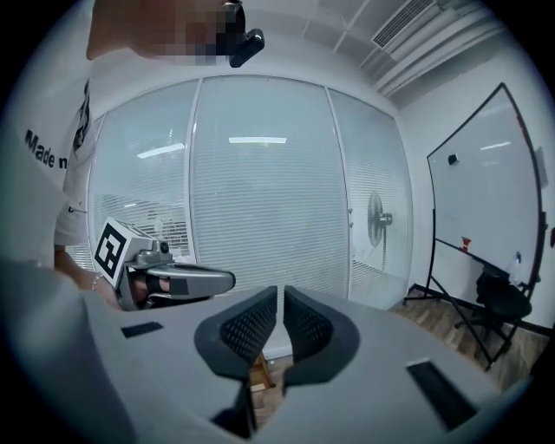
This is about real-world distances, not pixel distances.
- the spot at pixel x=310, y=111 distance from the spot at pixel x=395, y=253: 1.558 m
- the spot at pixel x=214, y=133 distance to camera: 0.688 m
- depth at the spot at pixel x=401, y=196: 1.072 m
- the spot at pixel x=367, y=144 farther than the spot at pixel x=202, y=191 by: 0.239 m
